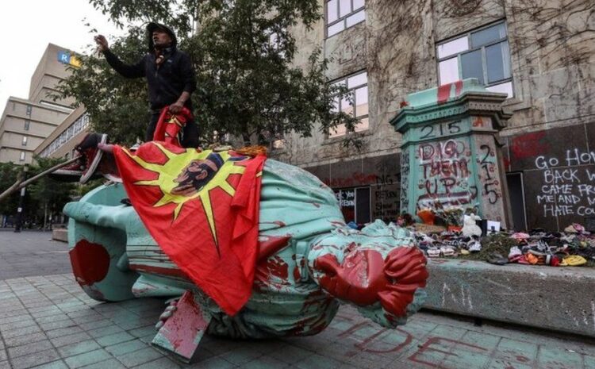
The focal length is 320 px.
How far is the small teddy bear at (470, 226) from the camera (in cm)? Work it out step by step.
Edge pixels: (470, 213), (470, 237)
Physical span: about 34.5 cm
Span in pixels = 237 - 213 = 24 px
Depth = focal length * physical span / span in pixels = 320 * 34.5 / 24 = 460.0 cm
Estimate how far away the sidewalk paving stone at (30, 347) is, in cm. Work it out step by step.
Edge pixels: (7, 348), (50, 343)
Physical span: about 30.2 cm
Span in pixels = sqrt((50 - 7)^2 + (348 - 343)^2) = 43 px
Depth = focal length * physical span / span in pixels = 320 * 30.2 / 43 = 224.7 cm
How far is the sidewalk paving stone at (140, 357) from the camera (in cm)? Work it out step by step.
Edge pixels: (118, 358), (162, 358)
Physical span: about 29.8 cm
Span in pixels = 162 - 118 = 44 px
Depth = focal length * physical span / span in pixels = 320 * 29.8 / 44 = 216.7 cm
